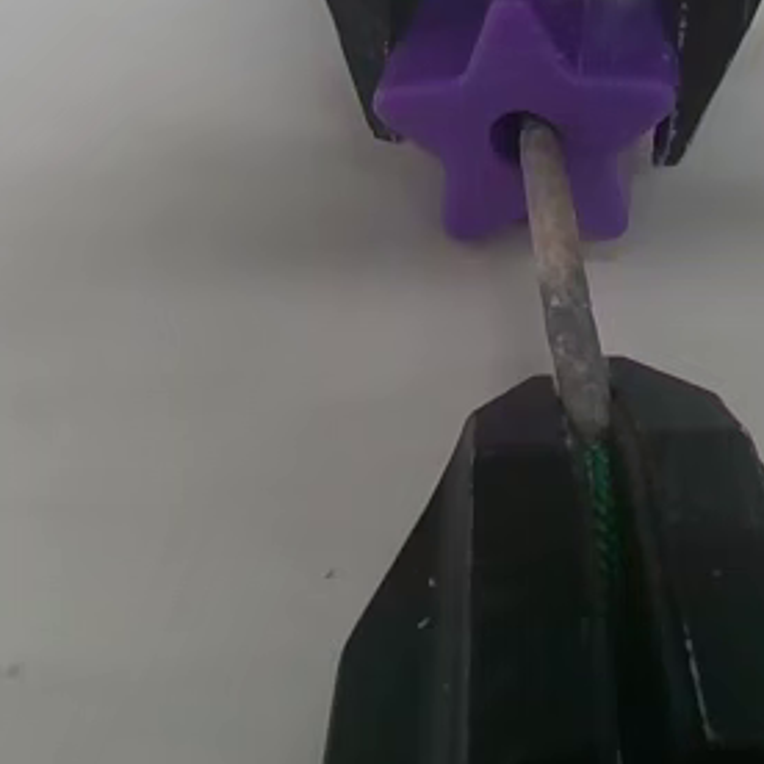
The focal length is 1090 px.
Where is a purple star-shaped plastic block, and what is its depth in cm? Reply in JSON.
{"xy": [555, 31], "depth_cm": 11.2}
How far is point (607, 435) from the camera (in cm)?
8.3
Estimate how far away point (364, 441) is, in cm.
10.9
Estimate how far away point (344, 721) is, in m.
0.06
